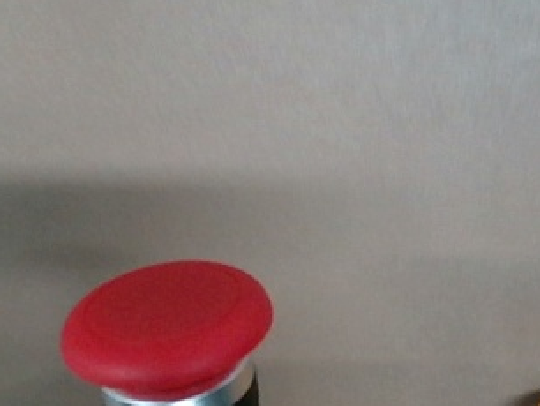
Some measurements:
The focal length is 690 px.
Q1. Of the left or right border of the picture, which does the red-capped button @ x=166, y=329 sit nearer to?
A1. Left

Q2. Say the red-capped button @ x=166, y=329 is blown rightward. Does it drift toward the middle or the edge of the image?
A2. The middle

